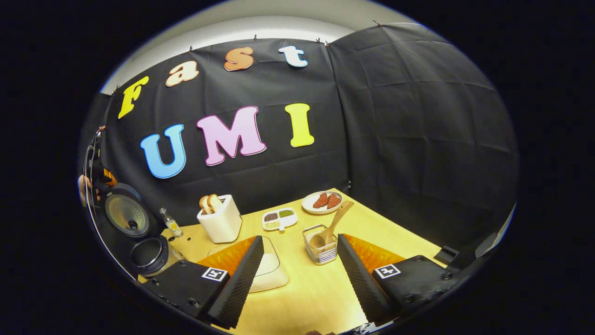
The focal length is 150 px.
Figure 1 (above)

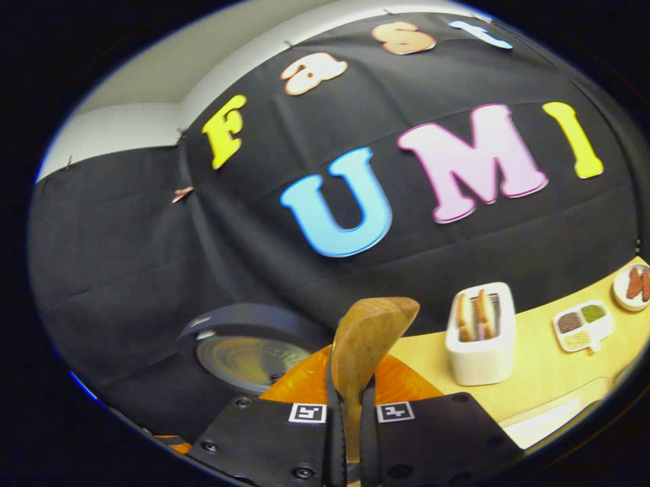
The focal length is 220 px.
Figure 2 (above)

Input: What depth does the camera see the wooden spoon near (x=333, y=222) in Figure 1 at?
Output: 36.9 cm
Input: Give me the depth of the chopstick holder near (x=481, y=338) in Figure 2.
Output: 26.7 cm
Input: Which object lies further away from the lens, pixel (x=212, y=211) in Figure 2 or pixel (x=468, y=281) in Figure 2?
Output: pixel (x=212, y=211) in Figure 2
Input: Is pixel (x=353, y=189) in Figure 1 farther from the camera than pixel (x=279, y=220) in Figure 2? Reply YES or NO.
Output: YES
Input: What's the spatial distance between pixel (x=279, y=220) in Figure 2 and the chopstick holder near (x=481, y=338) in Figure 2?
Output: 66.4 cm
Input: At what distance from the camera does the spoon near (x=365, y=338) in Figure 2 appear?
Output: 8.5 cm
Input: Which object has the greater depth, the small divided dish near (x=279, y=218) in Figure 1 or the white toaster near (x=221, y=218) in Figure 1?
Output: the small divided dish
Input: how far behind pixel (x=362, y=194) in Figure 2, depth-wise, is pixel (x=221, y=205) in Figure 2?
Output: 15.2 cm
